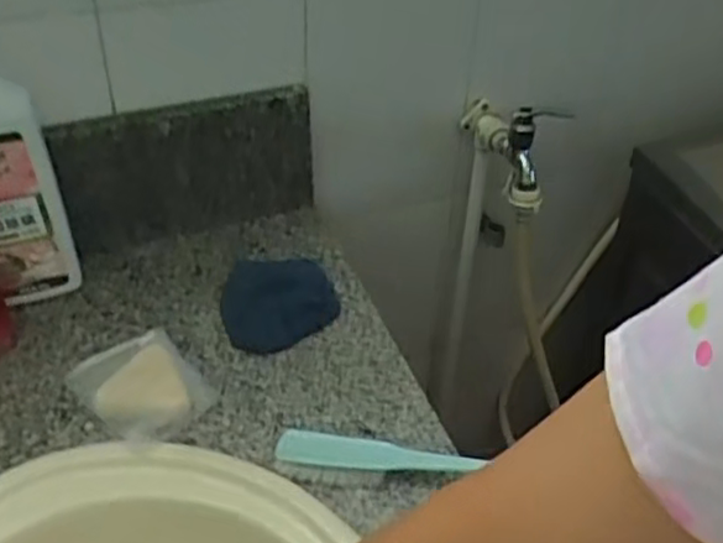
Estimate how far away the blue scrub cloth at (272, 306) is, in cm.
83.9
